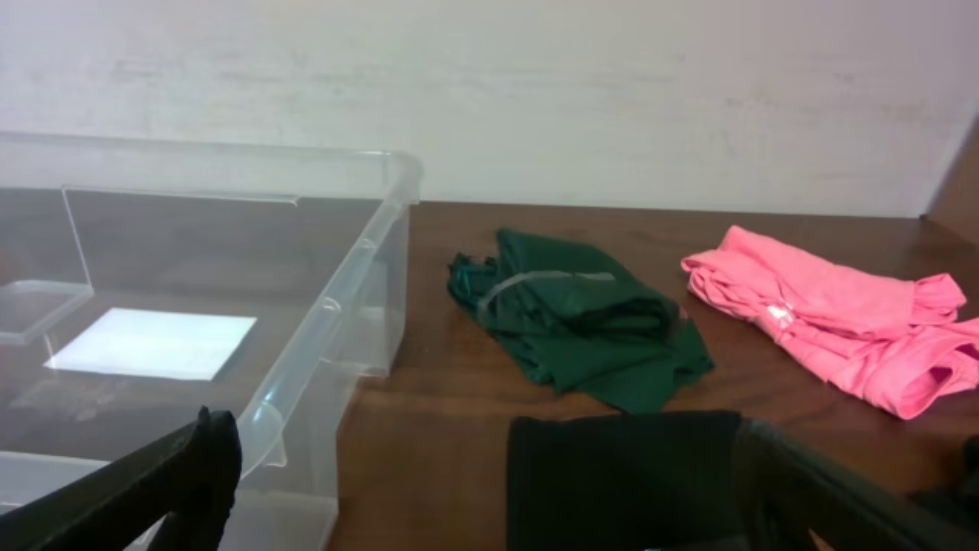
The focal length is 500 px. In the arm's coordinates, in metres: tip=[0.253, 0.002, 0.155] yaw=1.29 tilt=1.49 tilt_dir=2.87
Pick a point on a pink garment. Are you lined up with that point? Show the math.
Pink garment: pixel (865, 326)
Going straight down, the gripper lands: below the image
Error right in the image ≈ 0.276 m
Error up in the image ≈ 0.236 m
Image right, in the arm's axes = (cos(yaw), sin(yaw)) = (cos(1.29), sin(1.29)) = (0.277, 0.961)
Image up, in the arm's axes = (-sin(yaw), cos(yaw)) = (-0.961, 0.277)
Move = error right * image right + error up * image up = 0.276 * (0.277, 0.961) + 0.236 * (-0.961, 0.277) = (-0.150, 0.331) m
Goal = tip + move = (0.253, 0.002) + (-0.150, 0.331) = (0.103, 0.333) m
Distance to move = sqrt((-0.150)^2 + 0.331^2) = 0.363 m
Lined up (within 0.02 m)? 0.363 >= 0.02, so no
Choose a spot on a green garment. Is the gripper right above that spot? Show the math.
Green garment: pixel (597, 337)
Going straight down, the gripper lands: below the image
Error right in the image ≈ 0.074 m
Error up in the image ≈ 0.219 m
Image right, in the arm's axes = (cos(yaw), sin(yaw)) = (cos(1.29), sin(1.29)) = (0.277, 0.961)
Image up, in the arm's axes = (-sin(yaw), cos(yaw)) = (-0.961, 0.277)
Move = error right * image right + error up * image up = 0.074 * (0.277, 0.961) + 0.219 * (-0.961, 0.277) = (-0.190, 0.132) m
Goal = tip + move = (0.253, 0.002) + (-0.190, 0.132) = (0.063, 0.134) m
Distance to move = sqrt((-0.190)^2 + 0.132^2) = 0.231 m
Lined up (within 0.02 m)? 0.231 >= 0.02, so no
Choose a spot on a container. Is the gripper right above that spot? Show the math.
Container: pixel (250, 231)
Going straight down, the gripper lands: below the image
Error right in the image ≈ -0.185 m
Error up in the image ≈ 0.278 m
Image right, in the arm's axes = (cos(yaw), sin(yaw)) = (cos(1.29), sin(1.29)) = (0.277, 0.961)
Image up, in the arm's axes = (-sin(yaw), cos(yaw)) = (-0.961, 0.277)
Move = error right * image right + error up * image up = -0.185 * (0.277, 0.961) + 0.278 * (-0.961, 0.277) = (-0.318, -0.101) m
Goal = tip + move = (0.253, 0.002) + (-0.318, -0.101) = (-0.065, -0.099) m
Distance to move = sqrt((-0.318)^2 + (-0.101)^2) = 0.334 m
Lined up (within 0.02 m)? 0.334 >= 0.02, so no
